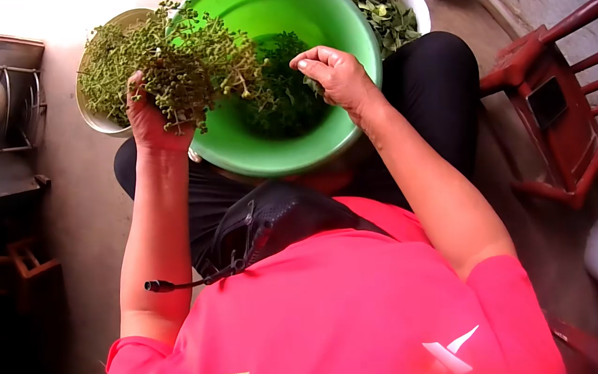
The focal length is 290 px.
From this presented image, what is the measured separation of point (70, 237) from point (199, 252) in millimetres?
953

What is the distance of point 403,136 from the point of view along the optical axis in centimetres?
31.3

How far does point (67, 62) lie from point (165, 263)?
4.171 feet

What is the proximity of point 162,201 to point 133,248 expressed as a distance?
7.1cm

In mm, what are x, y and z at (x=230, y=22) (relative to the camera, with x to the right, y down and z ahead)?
(-119, -334, 498)

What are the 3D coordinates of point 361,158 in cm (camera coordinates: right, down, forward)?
(11.0, -5.1, 49.3)

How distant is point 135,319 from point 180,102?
258 mm

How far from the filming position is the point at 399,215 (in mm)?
369

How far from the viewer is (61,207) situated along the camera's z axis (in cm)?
92.2

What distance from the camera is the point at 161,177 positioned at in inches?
12.13

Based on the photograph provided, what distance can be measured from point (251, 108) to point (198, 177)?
20.7 cm

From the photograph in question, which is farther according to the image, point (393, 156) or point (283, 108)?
point (283, 108)

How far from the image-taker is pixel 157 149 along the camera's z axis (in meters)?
0.304

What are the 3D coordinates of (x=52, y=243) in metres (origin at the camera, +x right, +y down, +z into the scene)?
(-1.121, 0.223, 0.944)

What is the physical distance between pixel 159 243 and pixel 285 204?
15.3 centimetres

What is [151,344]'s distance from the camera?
22.3cm

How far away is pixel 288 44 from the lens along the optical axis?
618 millimetres

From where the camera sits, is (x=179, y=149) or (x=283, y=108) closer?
(x=179, y=149)

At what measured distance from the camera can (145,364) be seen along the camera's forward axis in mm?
193

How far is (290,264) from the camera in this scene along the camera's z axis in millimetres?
269
